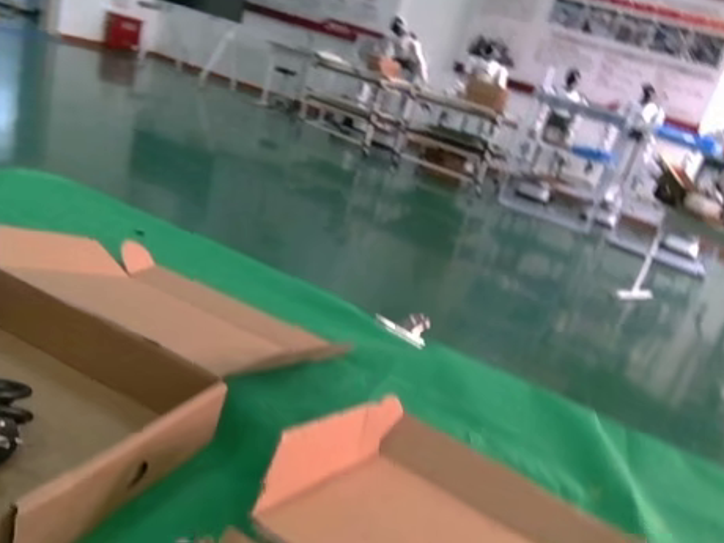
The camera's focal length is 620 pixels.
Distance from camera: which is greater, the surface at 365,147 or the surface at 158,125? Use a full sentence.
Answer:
As for the surface at 365,147 and the surface at 158,125, the farther away is the surface at 365,147.
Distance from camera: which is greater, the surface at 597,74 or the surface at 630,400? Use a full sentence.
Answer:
As for the surface at 597,74 and the surface at 630,400, the farther away is the surface at 597,74.
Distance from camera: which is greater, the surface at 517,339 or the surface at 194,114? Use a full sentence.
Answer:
As for the surface at 517,339 and the surface at 194,114, the farther away is the surface at 194,114.
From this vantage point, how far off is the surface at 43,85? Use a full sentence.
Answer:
The surface at 43,85 is at a depth of 440 centimetres.
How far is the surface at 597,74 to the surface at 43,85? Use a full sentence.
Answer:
The Euclidean distance from the surface at 597,74 to the surface at 43,85 measures 388 centimetres.
